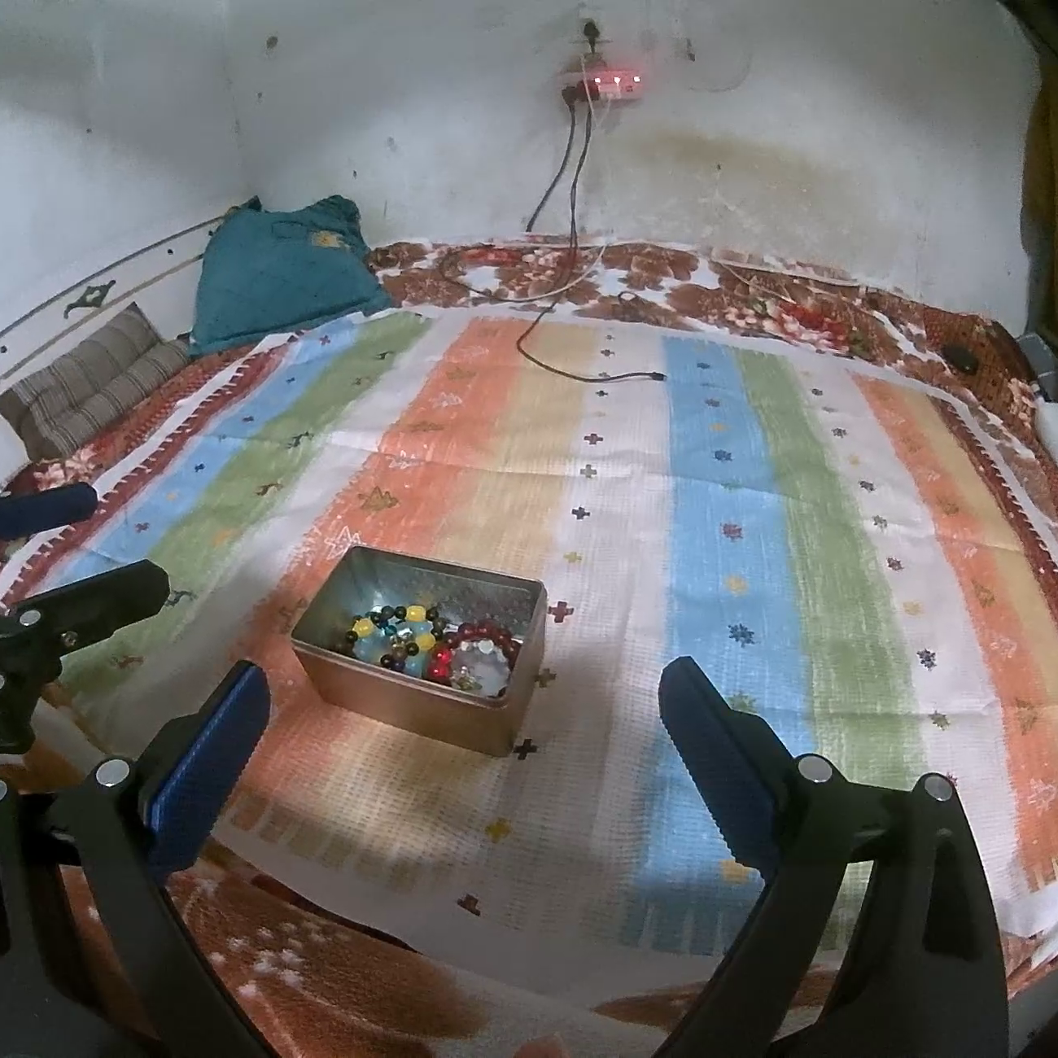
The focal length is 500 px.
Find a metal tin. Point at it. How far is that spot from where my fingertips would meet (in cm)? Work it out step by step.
Where the fingertips would meet: pixel (476, 670), depth ≈ 12.9 cm
Metal tin: pixel (367, 578), depth ≈ 36.0 cm
Forward = object depth − fingertip depth = 36.0 − 12.9 = 23.1 cm
Right of the fingertips ≈ -7.7 cm
Down from the fingertips ≈ -0.3 cm
Total distance = √(forward² + right² + down²) = √(23.1² + (-7.7)² + (-0.3)²) = 24.4 cm
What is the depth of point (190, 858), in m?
0.065
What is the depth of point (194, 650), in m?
0.353
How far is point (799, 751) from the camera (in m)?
0.256
